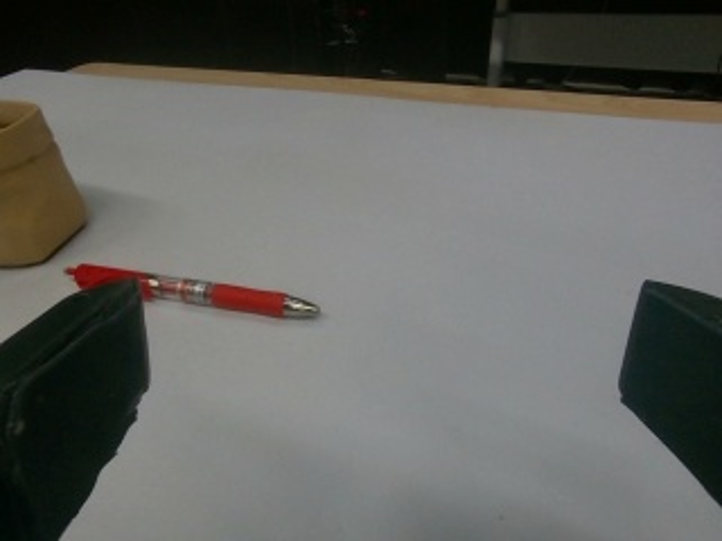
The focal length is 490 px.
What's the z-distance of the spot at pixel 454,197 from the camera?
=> 12.2 in.
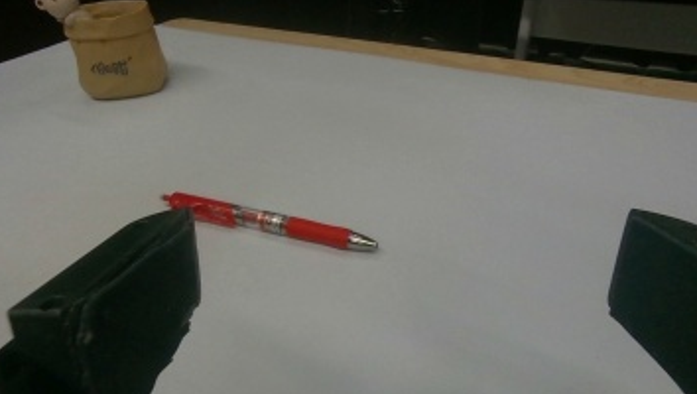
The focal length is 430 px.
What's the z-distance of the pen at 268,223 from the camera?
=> 10.0 in.
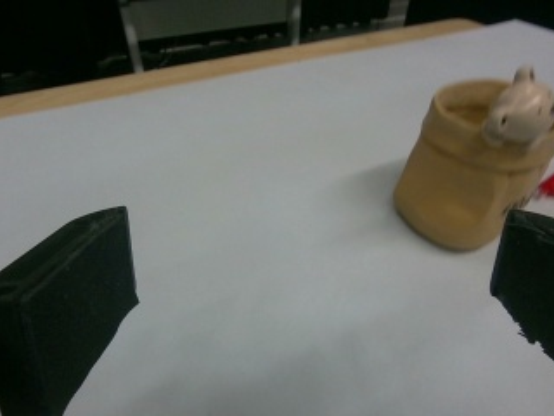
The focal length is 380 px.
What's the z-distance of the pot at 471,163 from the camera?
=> 7.7 in.
